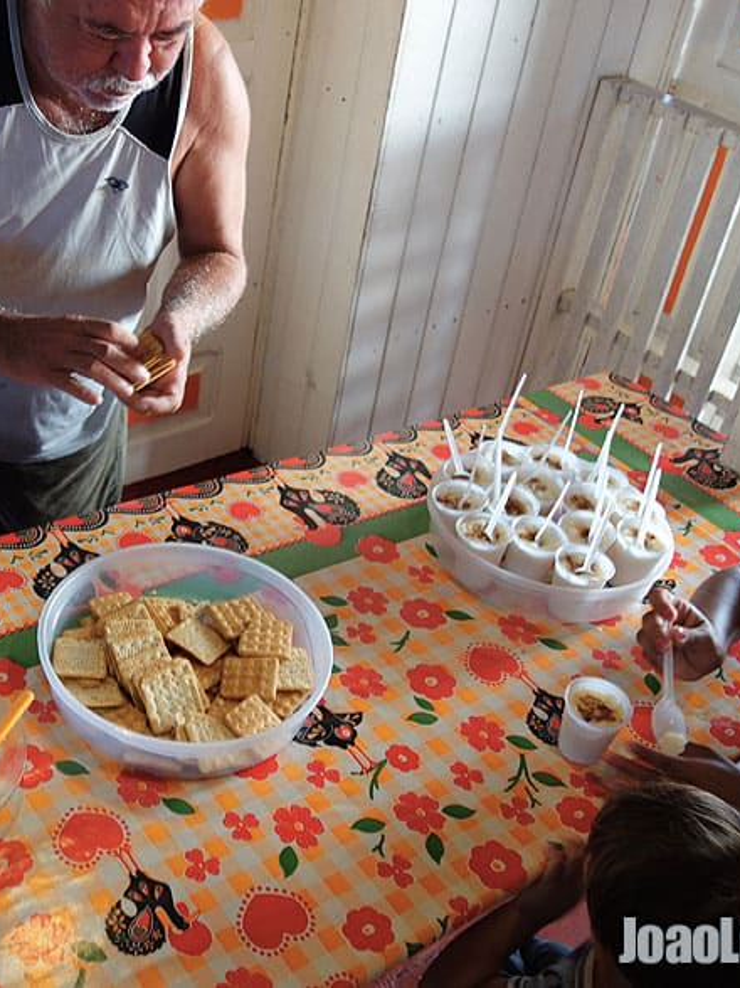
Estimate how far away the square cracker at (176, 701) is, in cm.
136.2
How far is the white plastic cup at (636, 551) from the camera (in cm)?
164.6
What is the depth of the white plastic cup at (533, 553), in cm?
164.1
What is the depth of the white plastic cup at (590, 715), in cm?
143.0
